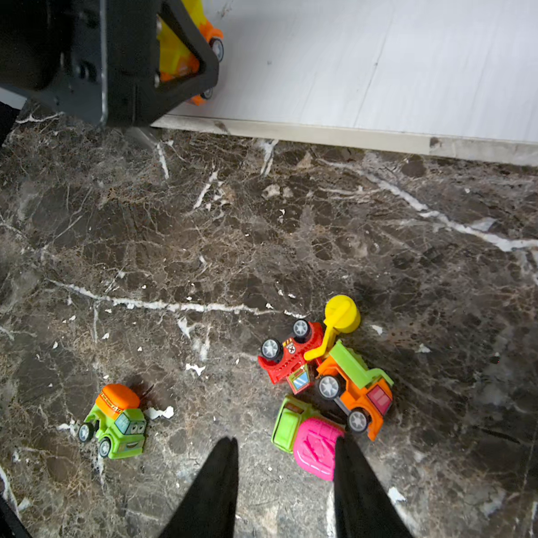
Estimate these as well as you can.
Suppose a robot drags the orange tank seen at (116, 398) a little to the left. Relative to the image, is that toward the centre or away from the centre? away from the centre
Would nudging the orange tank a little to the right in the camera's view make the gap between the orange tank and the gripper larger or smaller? smaller
